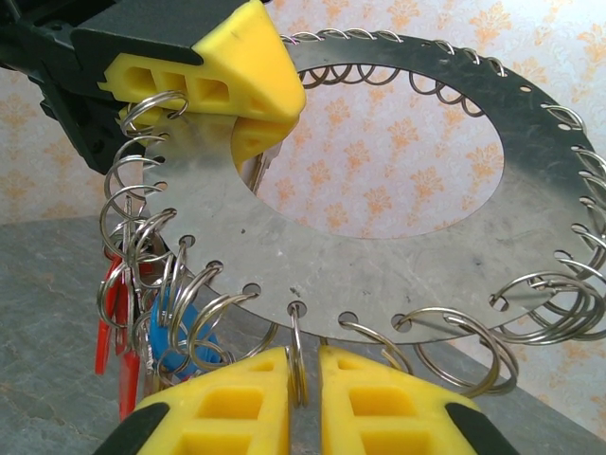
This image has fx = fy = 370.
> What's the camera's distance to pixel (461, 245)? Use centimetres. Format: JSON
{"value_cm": 9.9}
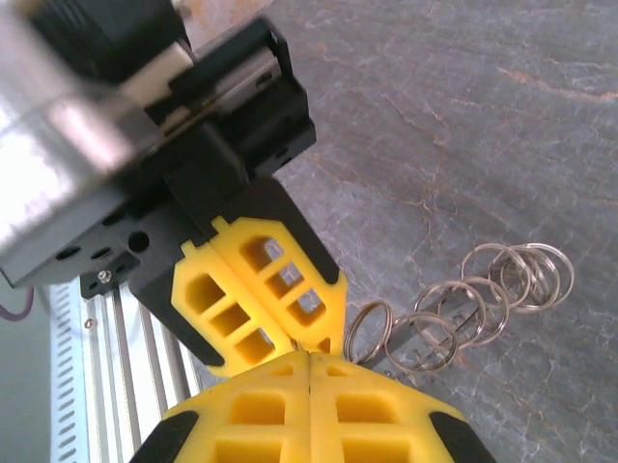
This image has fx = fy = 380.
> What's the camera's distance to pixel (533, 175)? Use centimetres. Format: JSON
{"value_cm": 30.6}
